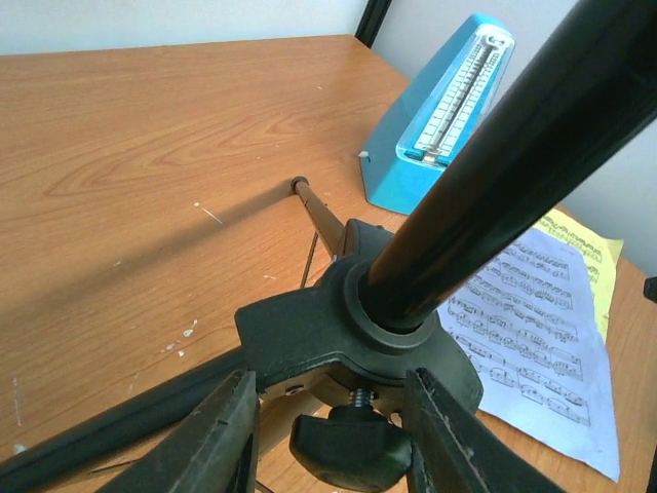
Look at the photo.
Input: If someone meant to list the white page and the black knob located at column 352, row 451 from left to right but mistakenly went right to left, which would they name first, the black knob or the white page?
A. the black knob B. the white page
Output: B
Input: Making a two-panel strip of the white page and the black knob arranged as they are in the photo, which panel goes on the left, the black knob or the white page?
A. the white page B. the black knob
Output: B
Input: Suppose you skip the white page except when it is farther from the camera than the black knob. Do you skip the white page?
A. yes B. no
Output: B
